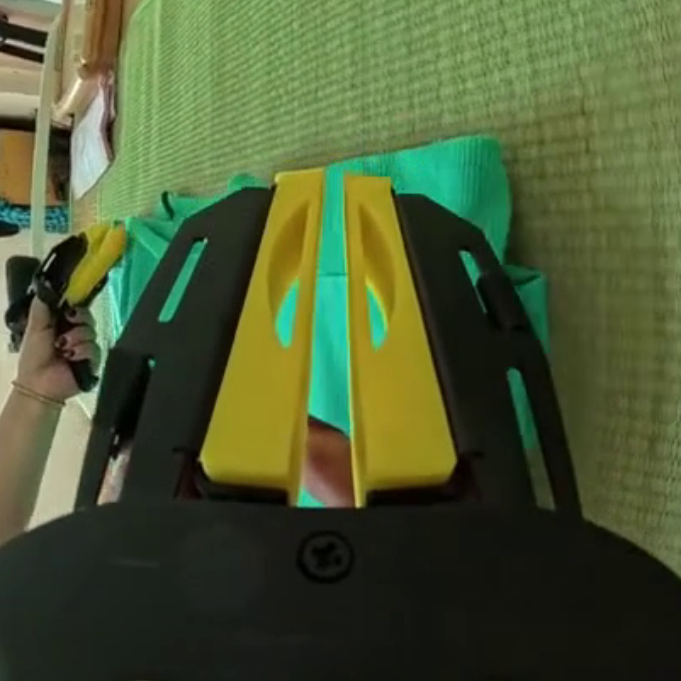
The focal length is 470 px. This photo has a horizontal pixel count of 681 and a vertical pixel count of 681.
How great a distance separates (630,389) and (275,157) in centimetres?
25.5

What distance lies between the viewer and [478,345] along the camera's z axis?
0.080 m

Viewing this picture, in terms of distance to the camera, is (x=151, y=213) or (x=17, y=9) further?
(x=17, y=9)

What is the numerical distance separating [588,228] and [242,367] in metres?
0.142

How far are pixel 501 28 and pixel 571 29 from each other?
3.3 cm

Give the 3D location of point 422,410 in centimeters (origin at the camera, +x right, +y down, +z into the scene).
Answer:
(1.2, 1.1, 7.4)

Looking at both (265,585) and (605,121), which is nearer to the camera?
(265,585)

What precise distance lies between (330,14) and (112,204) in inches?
21.13

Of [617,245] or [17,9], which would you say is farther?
[17,9]

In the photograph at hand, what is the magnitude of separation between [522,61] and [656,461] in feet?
0.538

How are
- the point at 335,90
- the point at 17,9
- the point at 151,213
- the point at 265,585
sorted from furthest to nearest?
the point at 17,9, the point at 151,213, the point at 335,90, the point at 265,585

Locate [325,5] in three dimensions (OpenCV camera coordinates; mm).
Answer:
(-9, -201, 239)

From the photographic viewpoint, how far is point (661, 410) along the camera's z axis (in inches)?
5.98

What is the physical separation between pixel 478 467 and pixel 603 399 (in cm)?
12.9

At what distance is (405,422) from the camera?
0.239 feet

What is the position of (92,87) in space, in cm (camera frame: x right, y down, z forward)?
(-41.1, -38.5, 62.6)

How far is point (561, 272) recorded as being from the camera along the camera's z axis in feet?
0.564

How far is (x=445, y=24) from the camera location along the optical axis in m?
0.182

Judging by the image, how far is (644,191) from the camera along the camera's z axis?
139 mm

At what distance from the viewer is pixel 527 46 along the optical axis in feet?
0.513

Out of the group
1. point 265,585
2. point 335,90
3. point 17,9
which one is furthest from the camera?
point 17,9

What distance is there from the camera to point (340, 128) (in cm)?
25.1

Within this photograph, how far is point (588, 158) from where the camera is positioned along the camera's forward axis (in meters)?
0.152
